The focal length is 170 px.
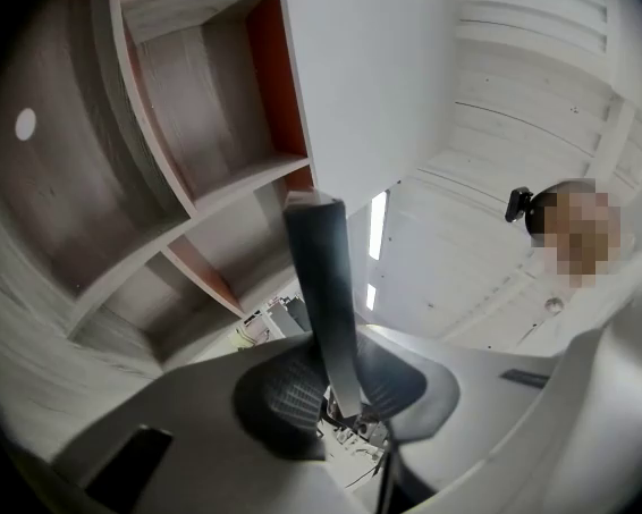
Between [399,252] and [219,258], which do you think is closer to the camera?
[219,258]

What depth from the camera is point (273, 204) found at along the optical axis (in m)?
0.430

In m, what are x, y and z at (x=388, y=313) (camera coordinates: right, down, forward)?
(1.763, 1.523, 4.236)

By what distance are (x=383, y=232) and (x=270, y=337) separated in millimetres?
2507

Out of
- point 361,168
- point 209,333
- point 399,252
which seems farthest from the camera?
point 399,252

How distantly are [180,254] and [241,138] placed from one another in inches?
9.71

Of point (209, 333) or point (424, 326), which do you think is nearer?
point (209, 333)

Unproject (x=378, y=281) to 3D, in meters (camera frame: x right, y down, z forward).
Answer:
(1.276, 0.570, 3.694)

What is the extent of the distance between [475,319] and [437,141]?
2722mm

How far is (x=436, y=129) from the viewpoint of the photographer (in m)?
0.843

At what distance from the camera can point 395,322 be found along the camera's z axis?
4275 millimetres

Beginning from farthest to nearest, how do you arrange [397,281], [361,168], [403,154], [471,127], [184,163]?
1. [397,281]
2. [471,127]
3. [403,154]
4. [361,168]
5. [184,163]

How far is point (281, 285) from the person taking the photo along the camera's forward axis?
1.401 feet

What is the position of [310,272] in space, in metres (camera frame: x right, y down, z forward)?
(-0.004, 0.006, 0.068)

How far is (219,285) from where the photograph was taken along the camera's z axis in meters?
0.356

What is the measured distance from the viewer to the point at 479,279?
5.569 ft

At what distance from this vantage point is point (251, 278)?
1.482ft

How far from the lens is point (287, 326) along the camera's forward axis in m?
2.393

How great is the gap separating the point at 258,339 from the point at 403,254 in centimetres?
282.2

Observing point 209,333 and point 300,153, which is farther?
point 209,333

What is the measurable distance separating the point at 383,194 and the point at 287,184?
4.909 feet

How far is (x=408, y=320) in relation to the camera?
3.676 metres

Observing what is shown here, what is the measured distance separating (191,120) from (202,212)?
7.25 inches
